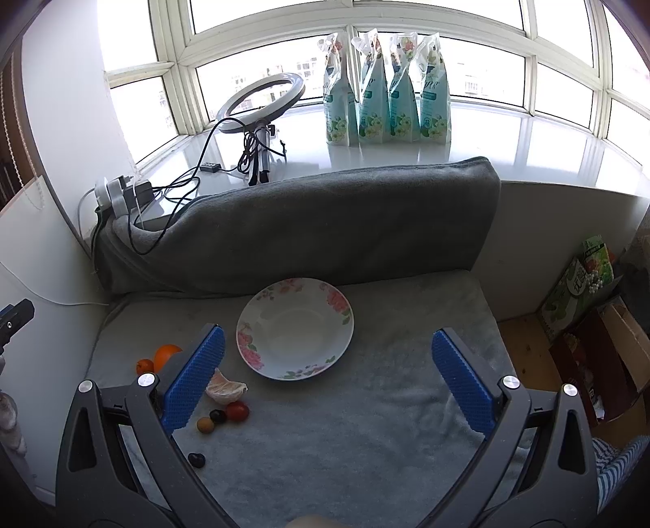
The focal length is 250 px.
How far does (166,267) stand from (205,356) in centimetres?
39.1

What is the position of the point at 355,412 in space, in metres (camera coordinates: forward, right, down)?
(0.275, 0.037, 0.200)

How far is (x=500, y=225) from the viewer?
0.353m

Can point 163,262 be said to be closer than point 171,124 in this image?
Yes

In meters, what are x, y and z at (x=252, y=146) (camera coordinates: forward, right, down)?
(0.398, -0.132, -0.194)

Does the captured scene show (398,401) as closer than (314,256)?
Yes

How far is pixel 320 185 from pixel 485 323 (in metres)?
0.327

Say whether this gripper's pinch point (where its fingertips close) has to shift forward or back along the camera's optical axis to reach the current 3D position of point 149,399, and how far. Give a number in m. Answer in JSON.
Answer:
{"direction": "back", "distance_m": 0.076}

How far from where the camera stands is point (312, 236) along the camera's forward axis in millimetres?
362

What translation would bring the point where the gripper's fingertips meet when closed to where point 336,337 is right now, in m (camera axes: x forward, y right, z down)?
(0.217, 0.013, 0.079)

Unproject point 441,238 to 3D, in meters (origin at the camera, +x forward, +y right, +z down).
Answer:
(0.359, 0.178, -0.028)

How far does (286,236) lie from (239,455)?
12.62 inches

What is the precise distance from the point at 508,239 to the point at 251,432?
0.526 m

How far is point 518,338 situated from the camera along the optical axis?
1.700 feet

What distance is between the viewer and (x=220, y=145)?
61.9cm

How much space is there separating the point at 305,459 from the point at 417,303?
289 millimetres

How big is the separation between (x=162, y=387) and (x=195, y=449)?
12.57 inches

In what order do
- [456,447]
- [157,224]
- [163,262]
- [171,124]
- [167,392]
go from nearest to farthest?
[167,392]
[456,447]
[157,224]
[163,262]
[171,124]

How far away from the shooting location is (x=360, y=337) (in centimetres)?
35.8

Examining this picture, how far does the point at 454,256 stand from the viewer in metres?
0.390

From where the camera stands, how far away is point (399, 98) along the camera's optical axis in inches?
14.90

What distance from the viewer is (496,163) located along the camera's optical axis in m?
0.341

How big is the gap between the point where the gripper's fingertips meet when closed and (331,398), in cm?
22.4

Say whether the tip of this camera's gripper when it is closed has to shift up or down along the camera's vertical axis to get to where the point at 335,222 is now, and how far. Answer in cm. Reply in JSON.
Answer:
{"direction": "up", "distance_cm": 8.4}

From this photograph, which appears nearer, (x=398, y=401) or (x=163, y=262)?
(x=398, y=401)

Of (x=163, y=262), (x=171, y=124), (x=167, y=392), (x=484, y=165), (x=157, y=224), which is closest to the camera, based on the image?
(x=167, y=392)

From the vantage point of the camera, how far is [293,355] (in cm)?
34.5
